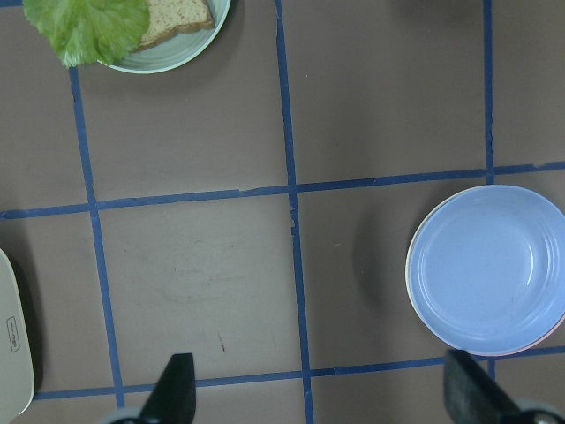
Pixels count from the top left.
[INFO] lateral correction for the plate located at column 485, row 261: Right.
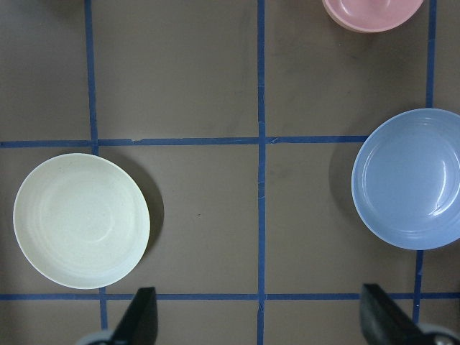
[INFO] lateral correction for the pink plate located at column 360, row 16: Right.
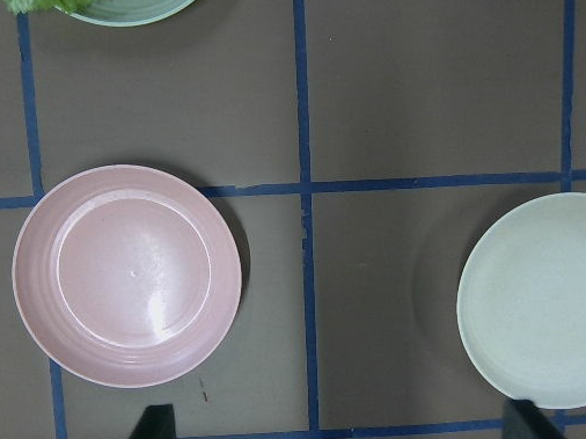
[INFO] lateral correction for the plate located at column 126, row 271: Left.
